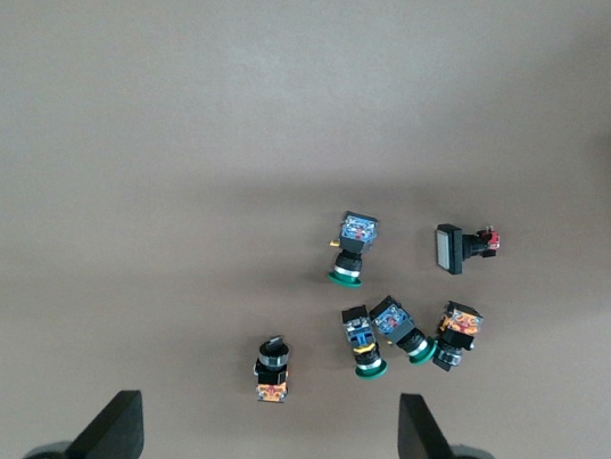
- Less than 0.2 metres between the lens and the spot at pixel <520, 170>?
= nope
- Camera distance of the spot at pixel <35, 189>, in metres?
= 0.496
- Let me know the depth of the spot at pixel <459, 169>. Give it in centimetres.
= 47.6
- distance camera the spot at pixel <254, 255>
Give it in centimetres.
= 50.6
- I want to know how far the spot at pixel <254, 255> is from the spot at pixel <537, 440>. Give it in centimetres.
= 43.1
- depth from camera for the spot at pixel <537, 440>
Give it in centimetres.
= 55.0
